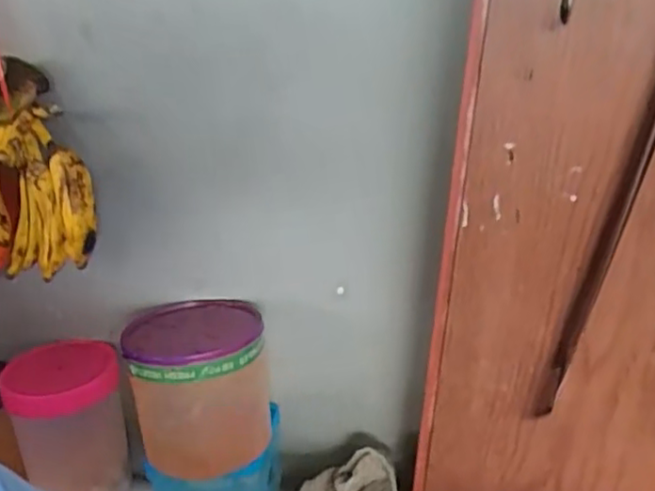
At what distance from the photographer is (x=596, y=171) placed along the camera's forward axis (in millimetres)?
479

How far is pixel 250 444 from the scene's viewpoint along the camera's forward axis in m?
0.642

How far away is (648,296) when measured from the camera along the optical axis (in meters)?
0.522

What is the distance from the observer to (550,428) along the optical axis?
0.587m

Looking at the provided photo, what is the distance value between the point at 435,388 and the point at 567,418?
11.5 cm

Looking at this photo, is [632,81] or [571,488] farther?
[571,488]

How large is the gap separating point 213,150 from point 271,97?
181mm

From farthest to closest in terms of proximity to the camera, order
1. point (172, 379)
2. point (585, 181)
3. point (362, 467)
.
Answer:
1. point (362, 467)
2. point (172, 379)
3. point (585, 181)

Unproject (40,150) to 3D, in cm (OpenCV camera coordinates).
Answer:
(-28.4, -9.5, 63.3)

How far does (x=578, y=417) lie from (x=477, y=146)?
26.0cm

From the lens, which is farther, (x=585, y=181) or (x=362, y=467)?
(x=362, y=467)

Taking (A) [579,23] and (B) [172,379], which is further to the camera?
(B) [172,379]

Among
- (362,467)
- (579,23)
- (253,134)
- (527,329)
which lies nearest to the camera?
(579,23)

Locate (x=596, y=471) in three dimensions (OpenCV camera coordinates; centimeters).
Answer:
(24.0, 20.3, 60.4)

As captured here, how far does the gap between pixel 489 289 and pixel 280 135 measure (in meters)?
0.344

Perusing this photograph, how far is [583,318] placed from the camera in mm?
533

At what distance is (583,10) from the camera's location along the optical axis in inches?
17.09

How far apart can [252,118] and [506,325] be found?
0.373m

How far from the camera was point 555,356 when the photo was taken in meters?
0.554

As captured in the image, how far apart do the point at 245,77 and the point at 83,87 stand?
9.74 inches

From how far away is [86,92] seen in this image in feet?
2.515

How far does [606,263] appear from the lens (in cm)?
50.9

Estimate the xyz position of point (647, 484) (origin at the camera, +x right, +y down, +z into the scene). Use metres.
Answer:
(0.285, 0.215, 0.607)
